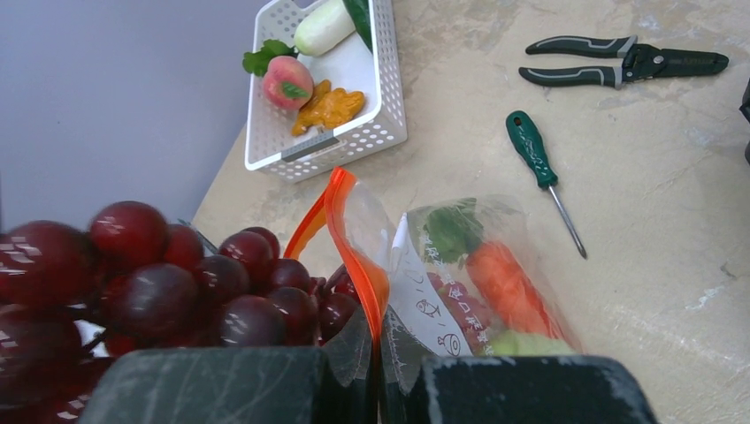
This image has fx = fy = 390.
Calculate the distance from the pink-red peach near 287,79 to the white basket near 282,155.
12.0cm
